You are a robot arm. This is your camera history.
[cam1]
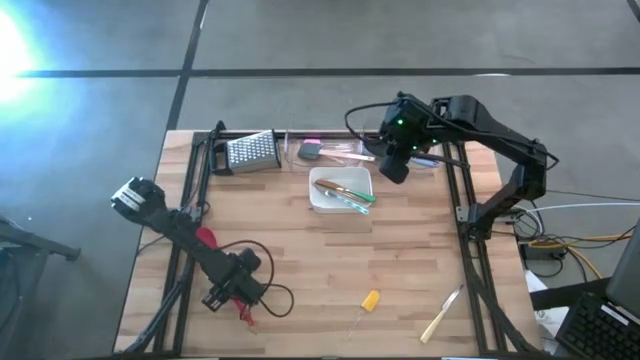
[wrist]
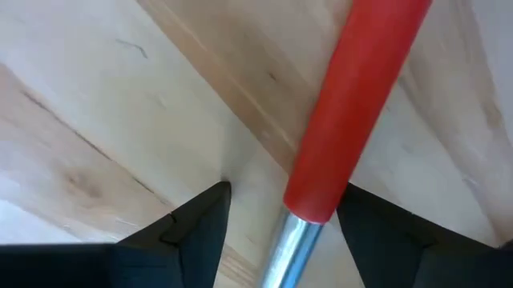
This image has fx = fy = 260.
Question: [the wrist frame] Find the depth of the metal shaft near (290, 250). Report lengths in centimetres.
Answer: 10.7

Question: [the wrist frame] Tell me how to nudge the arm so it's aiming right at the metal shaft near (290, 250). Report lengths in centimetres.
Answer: 0.3 to the right, 2.2 down

